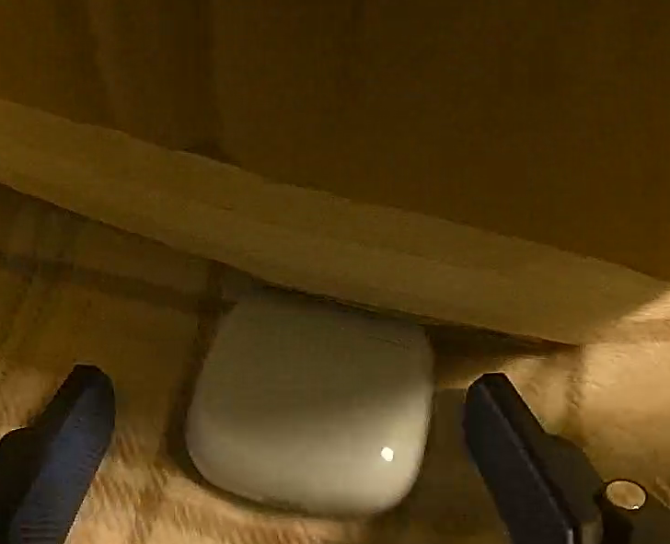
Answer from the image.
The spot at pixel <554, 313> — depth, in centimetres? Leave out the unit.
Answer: 9.0
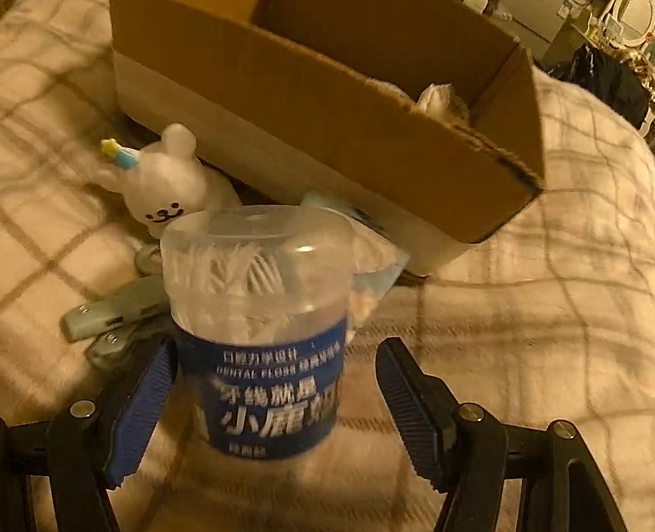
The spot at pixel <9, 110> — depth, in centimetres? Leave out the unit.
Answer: 12.1
